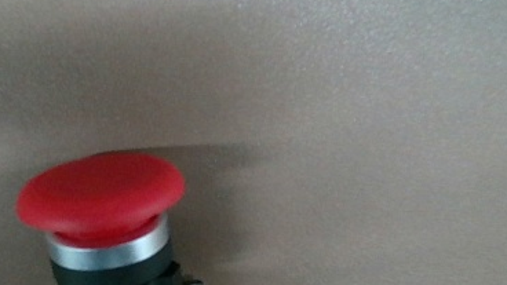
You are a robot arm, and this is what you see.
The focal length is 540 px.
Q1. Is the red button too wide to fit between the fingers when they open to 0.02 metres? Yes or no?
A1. Yes

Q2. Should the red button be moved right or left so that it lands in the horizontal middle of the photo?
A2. Right

